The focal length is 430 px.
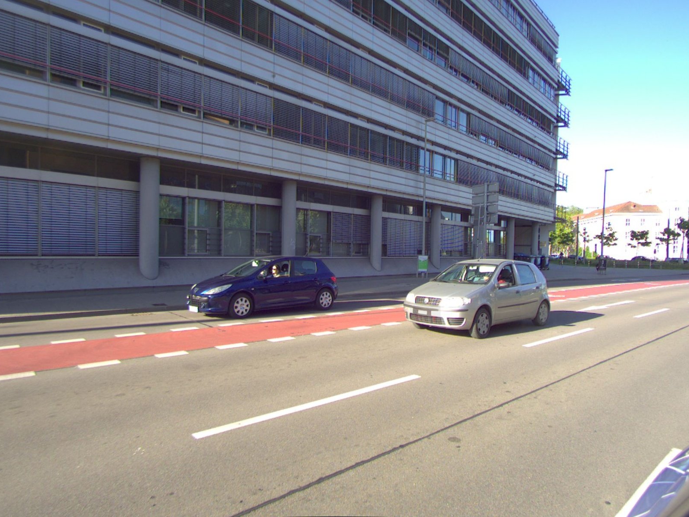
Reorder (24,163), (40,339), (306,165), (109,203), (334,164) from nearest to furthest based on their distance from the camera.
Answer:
(40,339), (24,163), (109,203), (306,165), (334,164)

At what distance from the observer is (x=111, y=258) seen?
1375cm

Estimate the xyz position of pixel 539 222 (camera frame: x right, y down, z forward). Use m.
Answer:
(18.18, -3.27, 40.15)

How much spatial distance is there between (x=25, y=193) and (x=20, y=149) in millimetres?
1266

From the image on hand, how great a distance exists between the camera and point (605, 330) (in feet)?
28.7

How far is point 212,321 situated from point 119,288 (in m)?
5.53

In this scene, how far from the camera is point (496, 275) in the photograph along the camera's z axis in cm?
857

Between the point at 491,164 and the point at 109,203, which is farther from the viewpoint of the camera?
the point at 491,164

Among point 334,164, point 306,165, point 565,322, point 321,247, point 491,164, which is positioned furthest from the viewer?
point 491,164

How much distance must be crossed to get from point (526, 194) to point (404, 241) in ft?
55.0

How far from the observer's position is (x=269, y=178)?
60.2ft

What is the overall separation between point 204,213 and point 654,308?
50.2ft

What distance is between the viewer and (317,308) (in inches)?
472

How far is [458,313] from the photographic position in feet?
25.9

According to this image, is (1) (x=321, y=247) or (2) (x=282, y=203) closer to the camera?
(2) (x=282, y=203)

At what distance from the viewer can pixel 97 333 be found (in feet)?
26.4

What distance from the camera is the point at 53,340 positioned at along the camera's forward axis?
7346mm

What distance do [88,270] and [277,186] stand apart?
824 centimetres

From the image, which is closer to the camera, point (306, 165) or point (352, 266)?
point (306, 165)

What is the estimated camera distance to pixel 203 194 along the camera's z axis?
16.0 m

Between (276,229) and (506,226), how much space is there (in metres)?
23.9

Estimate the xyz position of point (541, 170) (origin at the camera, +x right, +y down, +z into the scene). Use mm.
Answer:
(17568, -7521, 38335)

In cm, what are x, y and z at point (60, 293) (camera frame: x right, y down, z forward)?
(-819, 97, 1220)
